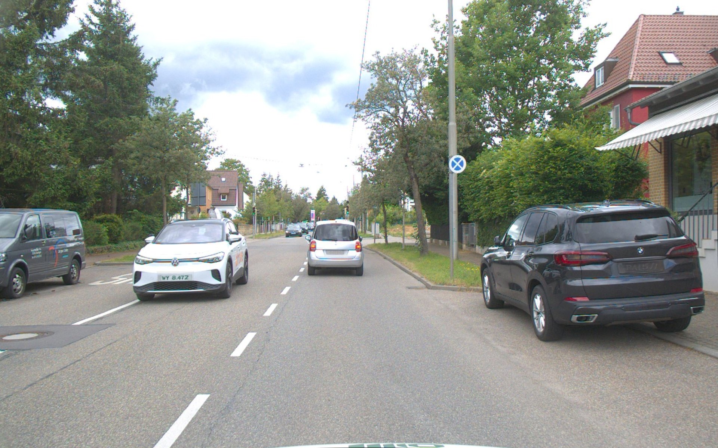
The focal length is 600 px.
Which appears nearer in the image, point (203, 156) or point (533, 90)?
point (533, 90)

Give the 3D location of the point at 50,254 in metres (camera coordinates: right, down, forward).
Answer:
(-7.71, 0.79, 14.79)

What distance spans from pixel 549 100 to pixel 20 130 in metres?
21.3

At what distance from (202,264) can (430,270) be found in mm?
7048

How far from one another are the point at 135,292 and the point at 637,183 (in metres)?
15.6

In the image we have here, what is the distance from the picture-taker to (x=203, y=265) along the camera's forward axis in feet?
40.8

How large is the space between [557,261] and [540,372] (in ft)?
4.75

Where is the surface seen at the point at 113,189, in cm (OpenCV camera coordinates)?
(-1449, -170, 3479)

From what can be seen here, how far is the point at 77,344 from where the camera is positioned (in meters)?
8.09

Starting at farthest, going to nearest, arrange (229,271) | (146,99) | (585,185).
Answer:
(146,99)
(585,185)
(229,271)

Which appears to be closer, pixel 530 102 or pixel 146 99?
pixel 530 102

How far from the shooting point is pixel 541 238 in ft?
26.5

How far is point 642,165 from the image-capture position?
19.6 metres

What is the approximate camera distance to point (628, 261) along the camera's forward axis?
7.18m

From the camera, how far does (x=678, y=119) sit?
1369cm

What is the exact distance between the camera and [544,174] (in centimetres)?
1738

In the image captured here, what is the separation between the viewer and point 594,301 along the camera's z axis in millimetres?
7259

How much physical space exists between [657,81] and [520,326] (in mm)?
24401

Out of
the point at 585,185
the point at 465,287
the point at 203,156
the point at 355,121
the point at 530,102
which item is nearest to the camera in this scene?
the point at 465,287

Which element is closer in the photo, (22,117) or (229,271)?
(229,271)

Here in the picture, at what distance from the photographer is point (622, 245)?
6660mm

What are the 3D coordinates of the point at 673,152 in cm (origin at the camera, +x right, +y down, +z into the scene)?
(927, -195, 1813)

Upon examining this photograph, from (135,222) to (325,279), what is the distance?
76.6 ft
